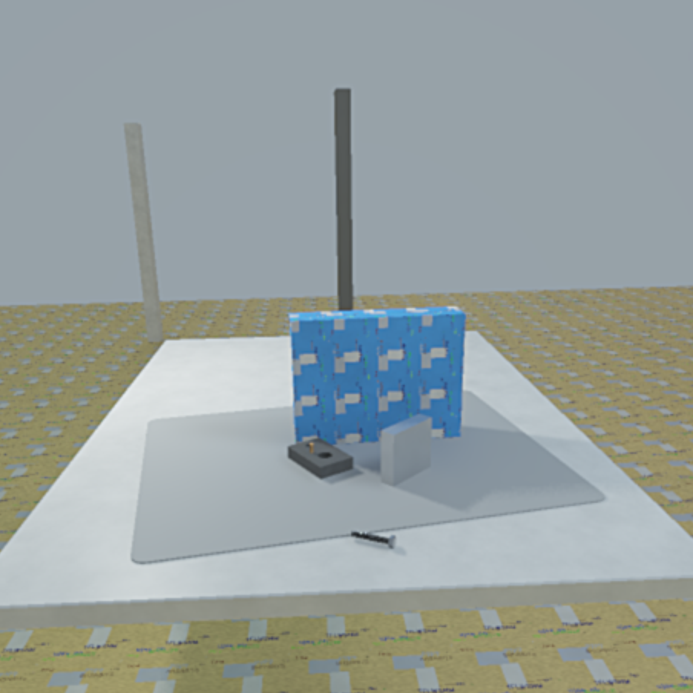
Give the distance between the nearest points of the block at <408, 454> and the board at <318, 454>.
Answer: 0.052m
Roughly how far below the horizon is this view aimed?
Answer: 15°
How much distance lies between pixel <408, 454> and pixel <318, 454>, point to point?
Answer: 0.126m
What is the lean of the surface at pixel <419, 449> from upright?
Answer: 0°
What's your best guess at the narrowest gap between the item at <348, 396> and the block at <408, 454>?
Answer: 0.077m
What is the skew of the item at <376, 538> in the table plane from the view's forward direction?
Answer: 67°
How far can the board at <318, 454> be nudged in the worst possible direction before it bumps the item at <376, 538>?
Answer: 0.142m
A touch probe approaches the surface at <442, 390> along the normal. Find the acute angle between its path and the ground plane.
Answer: 0°
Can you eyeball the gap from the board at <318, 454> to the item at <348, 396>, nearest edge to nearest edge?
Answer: 0.011m
